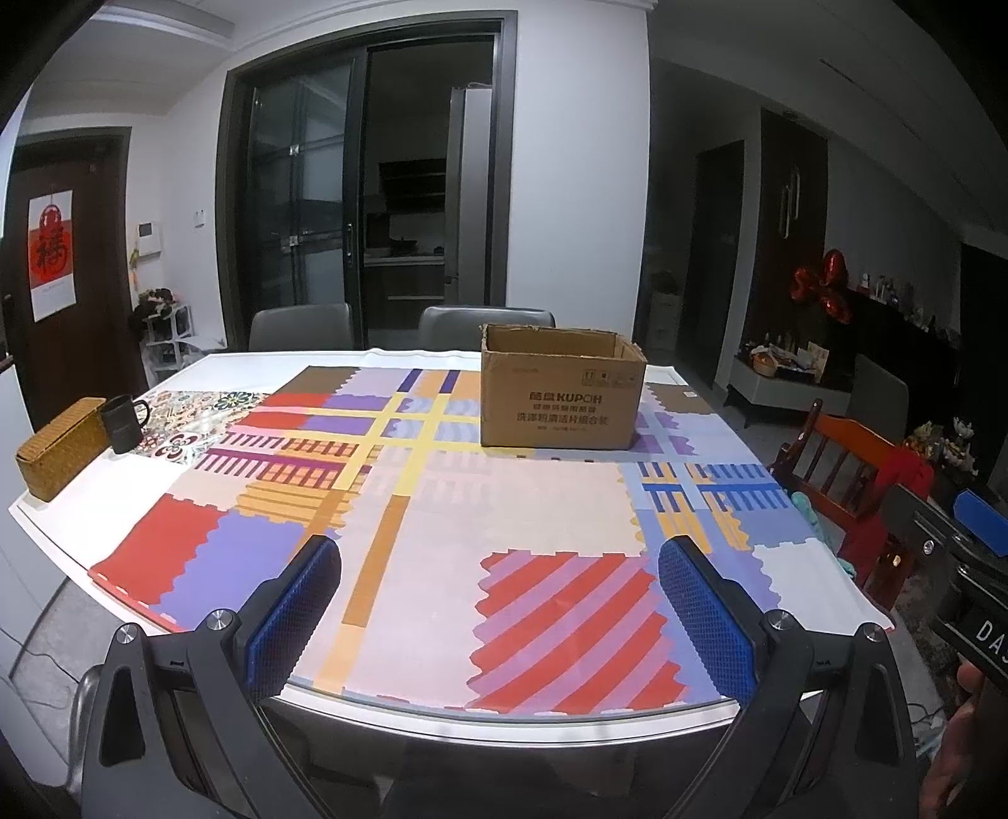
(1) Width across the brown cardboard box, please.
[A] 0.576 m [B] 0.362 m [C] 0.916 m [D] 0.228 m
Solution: D
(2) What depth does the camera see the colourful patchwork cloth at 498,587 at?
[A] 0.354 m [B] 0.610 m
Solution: A
